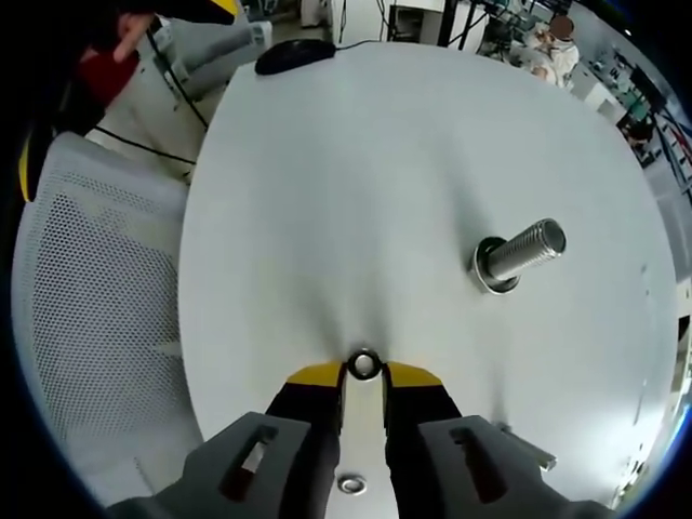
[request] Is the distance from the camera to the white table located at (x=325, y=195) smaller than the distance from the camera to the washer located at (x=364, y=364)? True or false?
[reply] False.
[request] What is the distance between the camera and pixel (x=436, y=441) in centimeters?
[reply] 5.0 cm.
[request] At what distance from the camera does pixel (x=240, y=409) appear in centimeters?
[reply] 11.5 cm.
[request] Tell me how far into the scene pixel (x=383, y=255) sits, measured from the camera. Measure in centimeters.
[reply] 14.0 cm.
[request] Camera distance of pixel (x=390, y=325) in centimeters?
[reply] 12.9 cm.
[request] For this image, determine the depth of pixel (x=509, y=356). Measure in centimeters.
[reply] 12.0 cm.
